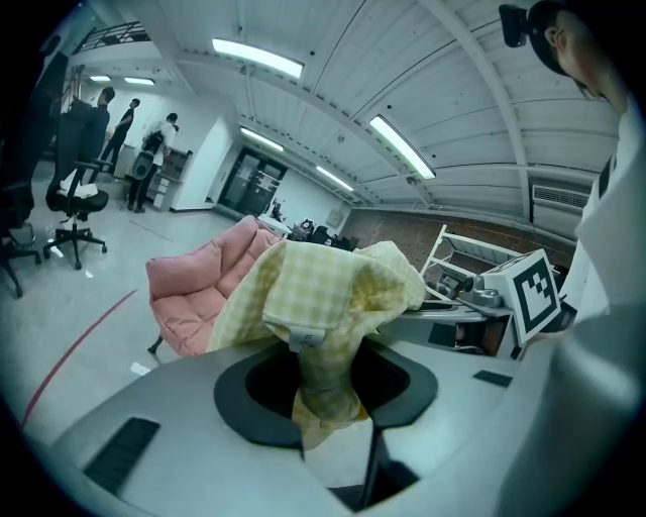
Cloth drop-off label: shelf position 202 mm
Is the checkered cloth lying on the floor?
No, the gripper is holding it up.

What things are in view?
Checkered cloth, pink chair, office chairs, people, ceiling lights, marker box, white rack

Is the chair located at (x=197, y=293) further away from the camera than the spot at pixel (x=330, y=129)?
No

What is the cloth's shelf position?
The cloth's shelf position is 202 mm.

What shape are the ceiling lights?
They are long, thin rectangles.

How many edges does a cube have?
Twelve edges

